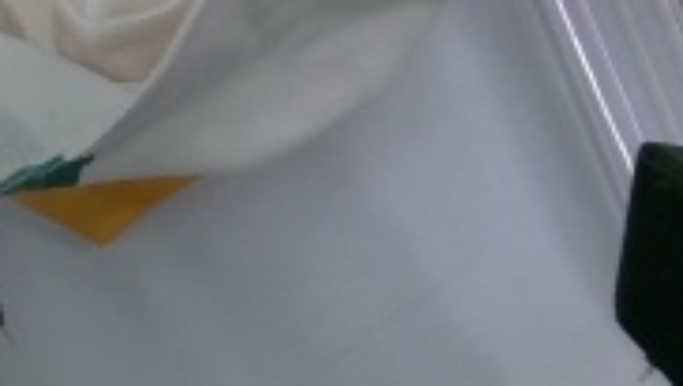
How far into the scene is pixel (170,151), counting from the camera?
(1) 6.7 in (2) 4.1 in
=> 1
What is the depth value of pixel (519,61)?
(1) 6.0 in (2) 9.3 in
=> 2
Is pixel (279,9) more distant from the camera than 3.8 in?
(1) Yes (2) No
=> 1
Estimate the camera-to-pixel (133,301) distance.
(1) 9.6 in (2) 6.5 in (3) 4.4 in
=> 1
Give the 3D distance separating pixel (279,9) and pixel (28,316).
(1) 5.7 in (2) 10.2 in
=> 1
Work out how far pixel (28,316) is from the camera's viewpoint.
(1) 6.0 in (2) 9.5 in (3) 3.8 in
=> 2
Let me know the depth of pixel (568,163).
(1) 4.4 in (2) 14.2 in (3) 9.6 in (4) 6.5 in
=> 3
